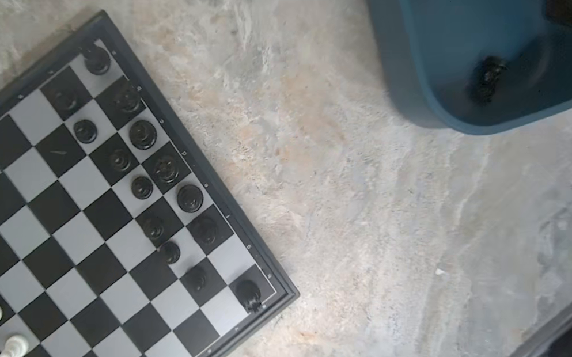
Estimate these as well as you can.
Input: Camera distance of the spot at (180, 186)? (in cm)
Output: 28.3 cm
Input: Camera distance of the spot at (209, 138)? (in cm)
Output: 30.9 cm
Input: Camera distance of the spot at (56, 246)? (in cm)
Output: 26.0 cm
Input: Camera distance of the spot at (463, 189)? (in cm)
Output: 36.3 cm
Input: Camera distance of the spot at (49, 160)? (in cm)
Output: 26.0 cm
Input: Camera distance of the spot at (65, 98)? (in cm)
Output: 26.1 cm
